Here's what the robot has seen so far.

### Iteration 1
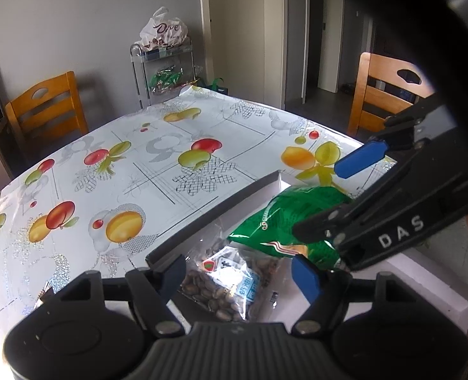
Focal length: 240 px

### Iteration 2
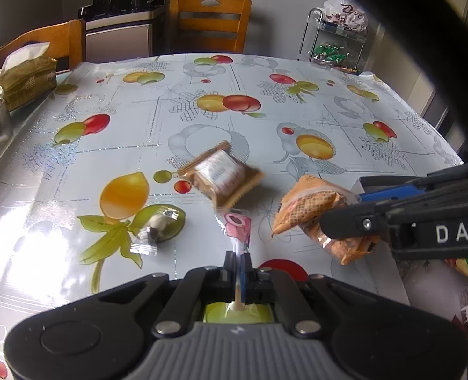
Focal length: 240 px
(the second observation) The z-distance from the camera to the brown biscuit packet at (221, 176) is 214mm.
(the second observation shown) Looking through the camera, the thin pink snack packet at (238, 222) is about 168mm away.
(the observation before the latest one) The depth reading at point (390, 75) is 696mm.
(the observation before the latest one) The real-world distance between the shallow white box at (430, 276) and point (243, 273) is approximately 201mm.
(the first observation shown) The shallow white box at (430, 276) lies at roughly 172mm from the camera.
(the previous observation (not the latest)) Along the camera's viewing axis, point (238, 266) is 197mm out.
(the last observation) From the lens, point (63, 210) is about 199mm away.
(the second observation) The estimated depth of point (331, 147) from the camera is 313mm.
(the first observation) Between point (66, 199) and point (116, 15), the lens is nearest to point (66, 199).
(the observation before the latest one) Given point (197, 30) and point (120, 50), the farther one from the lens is point (197, 30).
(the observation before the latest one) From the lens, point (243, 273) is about 193mm away.
